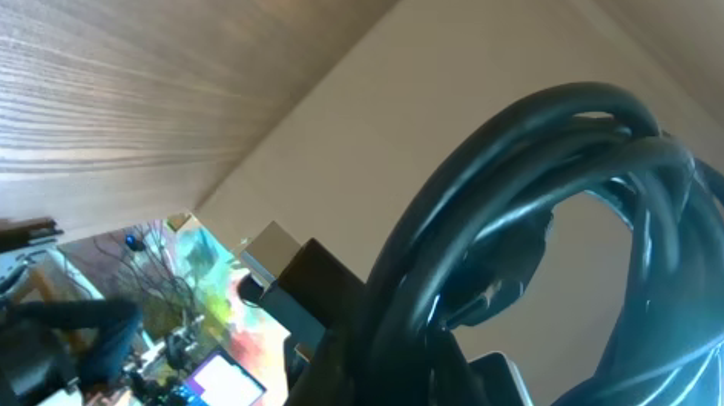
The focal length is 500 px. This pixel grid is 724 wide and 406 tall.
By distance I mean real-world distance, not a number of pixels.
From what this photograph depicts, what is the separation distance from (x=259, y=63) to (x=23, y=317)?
1.261 feet

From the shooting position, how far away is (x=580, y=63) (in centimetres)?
83.6

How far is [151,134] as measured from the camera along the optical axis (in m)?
0.59

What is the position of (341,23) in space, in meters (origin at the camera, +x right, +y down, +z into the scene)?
(-0.031, -0.278, 0.758)

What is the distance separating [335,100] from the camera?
2.985 feet

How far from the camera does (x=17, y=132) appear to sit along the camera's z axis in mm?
420

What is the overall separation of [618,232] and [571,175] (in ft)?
2.85

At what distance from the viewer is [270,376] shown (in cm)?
261.3

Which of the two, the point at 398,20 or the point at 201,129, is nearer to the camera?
the point at 201,129

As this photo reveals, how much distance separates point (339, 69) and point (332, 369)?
87.0cm

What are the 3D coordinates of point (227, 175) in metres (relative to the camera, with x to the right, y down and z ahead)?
(-0.252, -0.053, 0.953)

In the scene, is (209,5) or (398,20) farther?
(398,20)

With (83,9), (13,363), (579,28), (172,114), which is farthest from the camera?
(579,28)

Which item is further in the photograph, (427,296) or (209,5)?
(209,5)

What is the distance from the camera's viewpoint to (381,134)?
902mm

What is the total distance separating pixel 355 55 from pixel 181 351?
6.426 ft

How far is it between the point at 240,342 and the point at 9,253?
87.22 inches

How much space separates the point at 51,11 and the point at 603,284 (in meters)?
0.88

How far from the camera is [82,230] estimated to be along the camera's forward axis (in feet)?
2.21

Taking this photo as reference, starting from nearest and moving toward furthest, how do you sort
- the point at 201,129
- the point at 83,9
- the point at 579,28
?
the point at 83,9 < the point at 201,129 < the point at 579,28

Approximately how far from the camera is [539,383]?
916 millimetres

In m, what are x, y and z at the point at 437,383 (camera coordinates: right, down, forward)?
(0.011, 0.025, 0.071)

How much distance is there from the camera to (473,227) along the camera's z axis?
0.09 metres
